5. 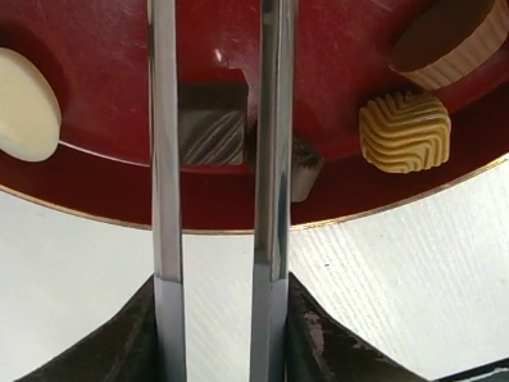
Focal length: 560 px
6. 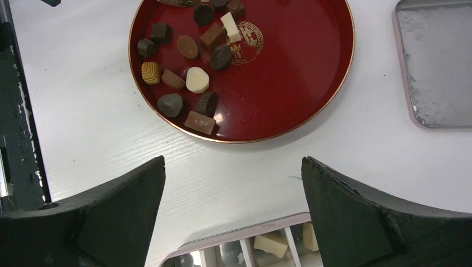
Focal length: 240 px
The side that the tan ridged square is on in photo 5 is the right.
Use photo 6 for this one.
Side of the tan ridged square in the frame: left.
